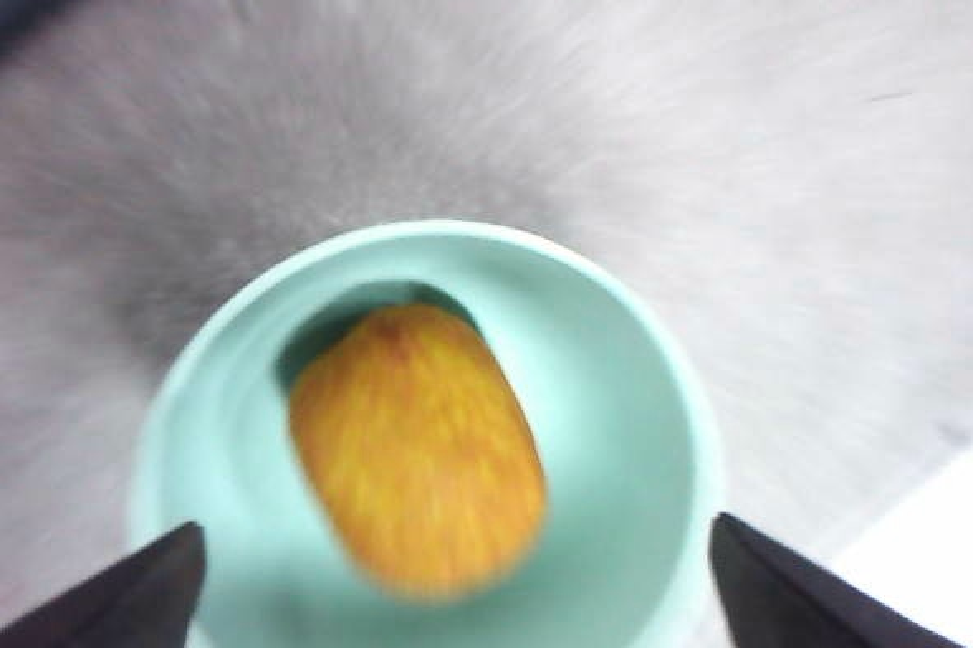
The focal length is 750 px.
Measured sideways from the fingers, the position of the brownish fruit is 12 mm left.
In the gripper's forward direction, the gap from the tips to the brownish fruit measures 45 mm.
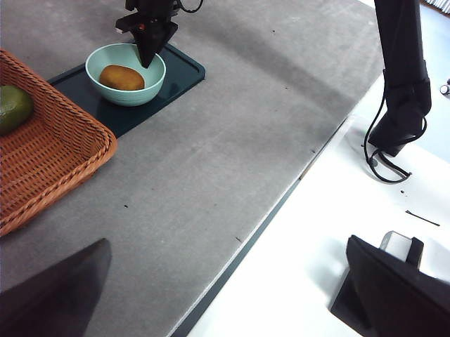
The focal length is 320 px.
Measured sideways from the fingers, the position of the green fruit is 288 mm left.
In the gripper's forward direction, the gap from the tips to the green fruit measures 329 mm.
